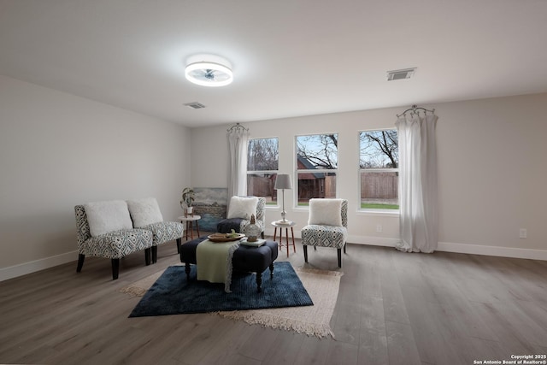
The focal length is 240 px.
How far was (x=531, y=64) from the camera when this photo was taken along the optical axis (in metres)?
2.72

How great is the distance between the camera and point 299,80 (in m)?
3.17

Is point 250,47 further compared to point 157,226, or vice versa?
point 157,226

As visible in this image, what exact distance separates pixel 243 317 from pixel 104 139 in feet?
12.4

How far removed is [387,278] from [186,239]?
3.59 m

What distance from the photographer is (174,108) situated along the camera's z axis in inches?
174

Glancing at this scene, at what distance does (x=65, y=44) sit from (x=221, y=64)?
4.80ft

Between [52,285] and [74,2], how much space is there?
2.92 metres

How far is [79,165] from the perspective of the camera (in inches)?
147

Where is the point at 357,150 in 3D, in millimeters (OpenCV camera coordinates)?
(1606, -619, 4590)

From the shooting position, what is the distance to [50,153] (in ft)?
11.2

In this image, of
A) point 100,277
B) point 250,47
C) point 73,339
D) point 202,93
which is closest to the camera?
point 73,339

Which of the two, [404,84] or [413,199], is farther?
[413,199]

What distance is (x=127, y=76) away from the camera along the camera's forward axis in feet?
9.91

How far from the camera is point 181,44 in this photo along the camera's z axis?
2.32 m

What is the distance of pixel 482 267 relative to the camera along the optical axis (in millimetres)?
3320

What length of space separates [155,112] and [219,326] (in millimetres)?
4098

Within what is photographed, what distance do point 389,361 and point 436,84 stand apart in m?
3.37

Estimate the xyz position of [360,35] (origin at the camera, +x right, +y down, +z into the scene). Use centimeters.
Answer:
(78, -133, 218)

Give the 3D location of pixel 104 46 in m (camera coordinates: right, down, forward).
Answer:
(-1.65, -1.33, 2.35)

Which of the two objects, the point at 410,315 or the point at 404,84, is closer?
the point at 410,315

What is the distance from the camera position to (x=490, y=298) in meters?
2.44

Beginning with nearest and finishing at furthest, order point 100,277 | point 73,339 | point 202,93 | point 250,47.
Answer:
point 73,339 → point 250,47 → point 100,277 → point 202,93
